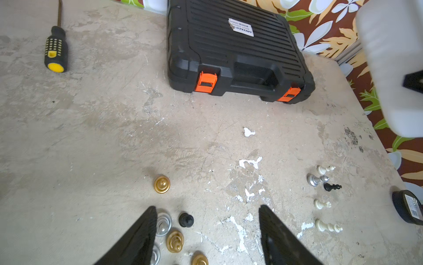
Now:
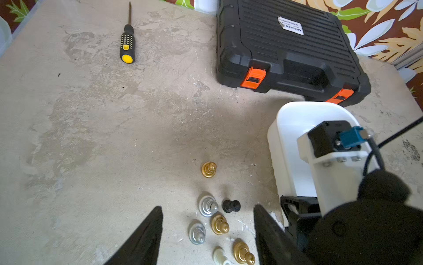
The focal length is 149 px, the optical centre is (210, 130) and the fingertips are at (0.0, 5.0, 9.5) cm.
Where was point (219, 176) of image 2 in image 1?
[175, 188]
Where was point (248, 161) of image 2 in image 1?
[206, 168]
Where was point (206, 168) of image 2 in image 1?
[158, 184]
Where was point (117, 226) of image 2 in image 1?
out of view
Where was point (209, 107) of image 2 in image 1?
[162, 116]
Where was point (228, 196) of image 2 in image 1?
[185, 209]
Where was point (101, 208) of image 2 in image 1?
[24, 253]
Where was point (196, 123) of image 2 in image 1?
[147, 135]
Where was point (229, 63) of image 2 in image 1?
[177, 69]
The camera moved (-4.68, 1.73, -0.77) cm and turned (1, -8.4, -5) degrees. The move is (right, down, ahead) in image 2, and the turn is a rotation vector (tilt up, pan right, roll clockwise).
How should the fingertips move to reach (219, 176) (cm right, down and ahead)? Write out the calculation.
Match in image 1: (175, 188)
Lens distortion: small
Corrected for the turn = (175, 188) rotated by (-1, 8.4, 5) degrees = (192, 187)
Parallax in x = 192 - 219 = -27 px
Pixels from centre = 192 - 210 = -18 px
Depth = (focal length * move right - pixels from centre * move ahead) / parallax = (149 * (-4.68) - (-18) * (-0.77)) / (-27) = (-697.32 - 13.86) / (-27) = -711.18 / (-27) = 26.3 cm
Right of the camera ~ 1.7 cm
Down from the camera ~ 7.6 cm
From the fingertips = (right, down, depth) - fingertips = (1.7, 7.6, 26.3) - (0.0, 5.0, 9.5) = (1.7, 2.6, 16.8) cm
Between the fingers? no
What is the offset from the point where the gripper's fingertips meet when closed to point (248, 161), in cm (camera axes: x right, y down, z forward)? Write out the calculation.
Match in image 1: (206, 168)
Lens distortion: small
Corrected for the turn = (206, 168) rotated by (-1, 8.4, 5) degrees = (224, 171)
Parallax in x = 224 - 248 = -24 px
Pixels from centre = 224 - 210 = 14 px
Depth = (focal length * move right - pixels from centre * move ahead) / parallax = (149 * (-4.68) - 14 * (-0.77)) / (-24) = (-697.32 - (-10.78)) / (-24) = -686.54 / (-24) = 28.6 cm
Right of the camera ~ 7.5 cm
Down from the camera ~ 5.7 cm
From the fingertips = (right, down, depth) - fingertips = (7.5, 5.7, 28.6) - (0.0, 5.0, 9.5) = (7.5, 0.7, 19.1) cm
Between the fingers? no
